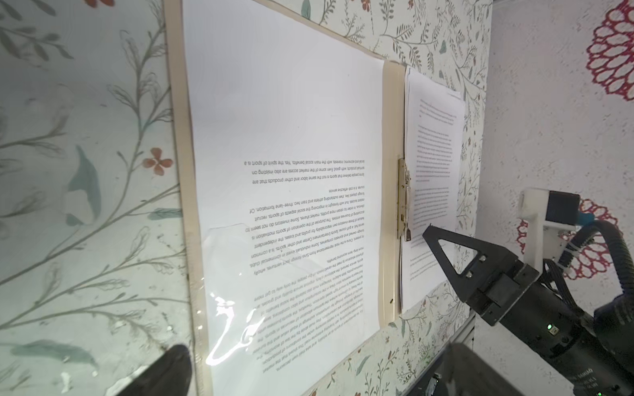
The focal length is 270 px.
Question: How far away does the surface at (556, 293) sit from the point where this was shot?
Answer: 27.0 cm

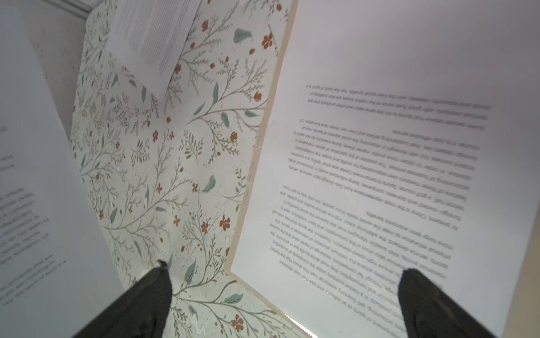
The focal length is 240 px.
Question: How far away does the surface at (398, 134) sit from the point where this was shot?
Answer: 17.8 cm

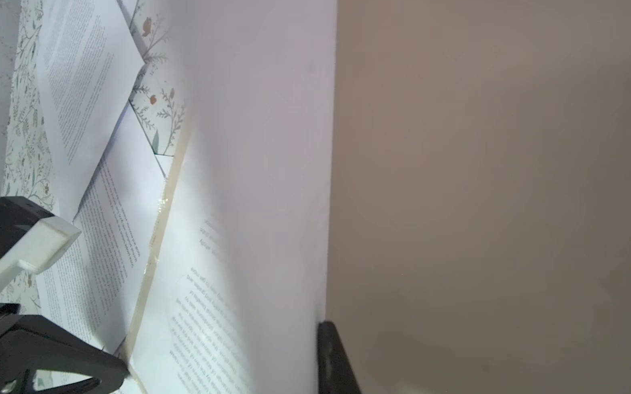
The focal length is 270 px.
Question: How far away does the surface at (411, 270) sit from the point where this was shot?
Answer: 10.4 cm

